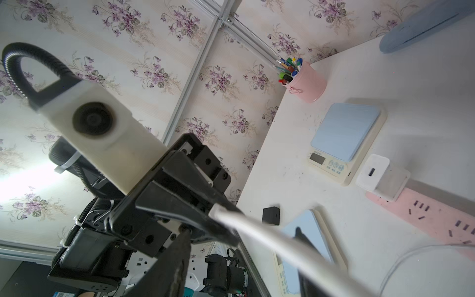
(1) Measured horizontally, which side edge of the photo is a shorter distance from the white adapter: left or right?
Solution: Right
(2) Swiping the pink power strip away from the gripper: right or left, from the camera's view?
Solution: Right
